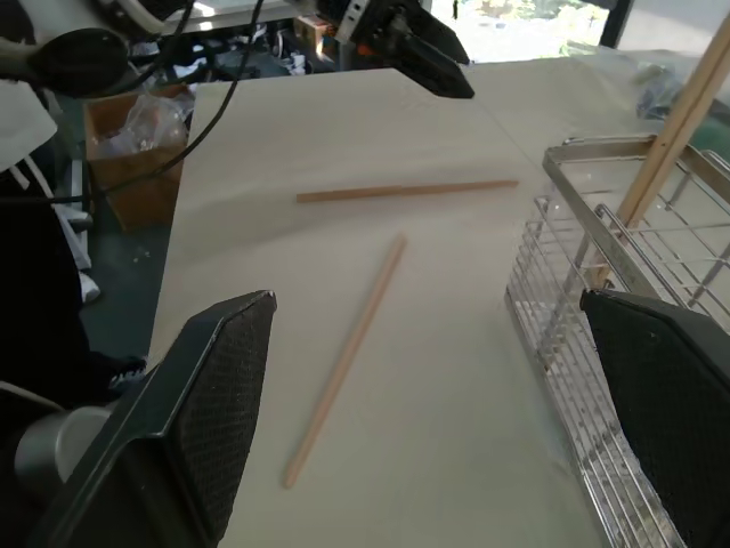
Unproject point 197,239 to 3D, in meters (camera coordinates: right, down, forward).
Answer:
(-0.154, -0.033, 0.424)

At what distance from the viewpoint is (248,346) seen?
84mm

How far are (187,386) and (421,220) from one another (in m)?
0.387

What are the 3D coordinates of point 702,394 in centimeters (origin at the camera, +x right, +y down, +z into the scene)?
(4.9, 1.7, 6.4)

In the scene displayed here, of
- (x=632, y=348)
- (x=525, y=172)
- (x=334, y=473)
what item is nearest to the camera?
(x=632, y=348)

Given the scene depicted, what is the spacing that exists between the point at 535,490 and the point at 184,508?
0.798ft

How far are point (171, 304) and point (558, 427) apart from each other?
29.9 cm

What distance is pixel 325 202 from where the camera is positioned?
0.459m

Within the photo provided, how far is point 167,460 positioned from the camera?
0.058 m

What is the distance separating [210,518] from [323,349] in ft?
0.854

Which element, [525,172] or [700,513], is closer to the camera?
[700,513]

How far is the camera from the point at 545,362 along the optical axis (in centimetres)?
30.8

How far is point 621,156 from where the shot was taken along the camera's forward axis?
0.883 feet

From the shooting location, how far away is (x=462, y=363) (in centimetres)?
31.5

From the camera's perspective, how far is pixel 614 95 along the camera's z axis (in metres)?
0.630

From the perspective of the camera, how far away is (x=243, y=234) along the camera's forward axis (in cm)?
42.6

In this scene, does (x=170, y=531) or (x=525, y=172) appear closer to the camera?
(x=170, y=531)

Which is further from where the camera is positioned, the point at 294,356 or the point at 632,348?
the point at 294,356

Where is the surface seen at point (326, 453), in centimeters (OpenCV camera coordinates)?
(-2.0, 10.8, 26.9)

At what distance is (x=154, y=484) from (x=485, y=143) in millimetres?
550

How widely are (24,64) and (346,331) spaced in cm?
28.0

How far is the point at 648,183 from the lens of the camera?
0.251m

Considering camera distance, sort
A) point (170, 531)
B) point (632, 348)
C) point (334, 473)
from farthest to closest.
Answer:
1. point (334, 473)
2. point (632, 348)
3. point (170, 531)
